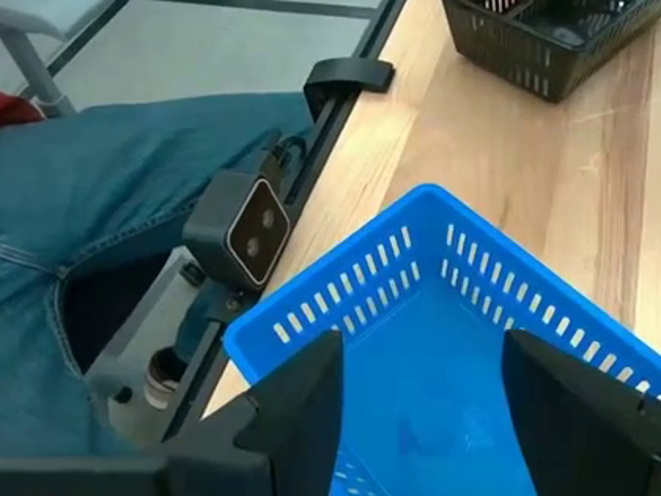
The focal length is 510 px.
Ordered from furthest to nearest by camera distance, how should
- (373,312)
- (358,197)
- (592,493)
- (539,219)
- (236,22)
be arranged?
(236,22), (358,197), (539,219), (373,312), (592,493)

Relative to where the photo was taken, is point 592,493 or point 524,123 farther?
point 524,123

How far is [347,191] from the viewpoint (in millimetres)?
306

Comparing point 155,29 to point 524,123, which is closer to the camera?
point 524,123

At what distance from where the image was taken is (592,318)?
17.6 cm

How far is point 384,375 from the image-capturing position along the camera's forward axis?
0.235 metres

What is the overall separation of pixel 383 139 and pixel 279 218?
0.095 m

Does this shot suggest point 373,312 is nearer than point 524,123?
Yes

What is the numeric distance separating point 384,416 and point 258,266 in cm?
9.8

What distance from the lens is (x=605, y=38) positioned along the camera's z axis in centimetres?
28.9

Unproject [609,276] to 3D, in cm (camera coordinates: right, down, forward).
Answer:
(13.9, 1.4, 24.1)

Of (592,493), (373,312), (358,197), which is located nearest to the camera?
(592,493)

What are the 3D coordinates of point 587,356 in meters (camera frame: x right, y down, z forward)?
(0.101, 0.042, 0.189)

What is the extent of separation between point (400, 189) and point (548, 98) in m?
0.117

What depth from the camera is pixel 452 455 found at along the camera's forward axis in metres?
0.209

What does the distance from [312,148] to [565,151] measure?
15.6cm

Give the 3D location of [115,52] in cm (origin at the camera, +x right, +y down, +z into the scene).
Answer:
(-83.2, -76.1, 207.8)

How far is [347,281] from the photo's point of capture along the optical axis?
0.802 ft

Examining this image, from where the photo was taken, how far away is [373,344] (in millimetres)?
245

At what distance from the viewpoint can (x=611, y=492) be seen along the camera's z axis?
63mm

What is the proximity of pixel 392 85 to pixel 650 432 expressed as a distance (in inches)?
12.75

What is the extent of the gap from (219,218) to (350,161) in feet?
0.349

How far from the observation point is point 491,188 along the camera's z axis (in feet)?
0.939
